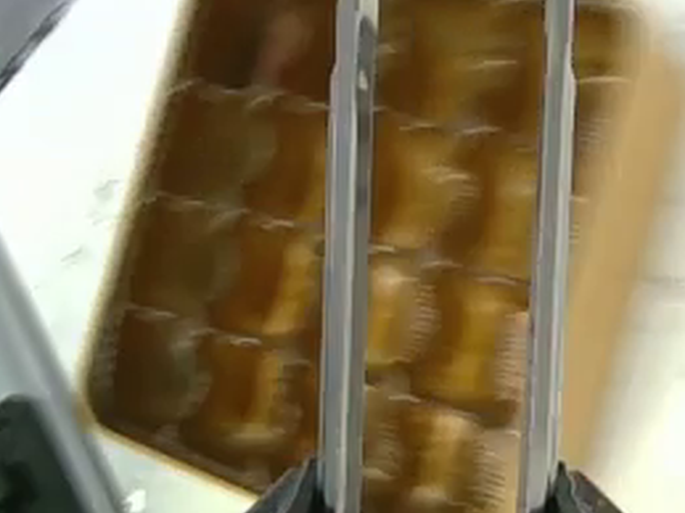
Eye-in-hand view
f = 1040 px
Between the surface at (411, 440) and the surface at (85, 509), the one more in the foreground is the surface at (411, 440).
Between the surface at (524, 294) and the surface at (80, 91), the one more in the foreground is the surface at (524, 294).
Between the surface at (617, 202) and the surface at (429, 170), the one more in the foreground is the surface at (617, 202).
As the crow flies, the surface at (617, 202) to the surface at (85, 509) is 266mm.
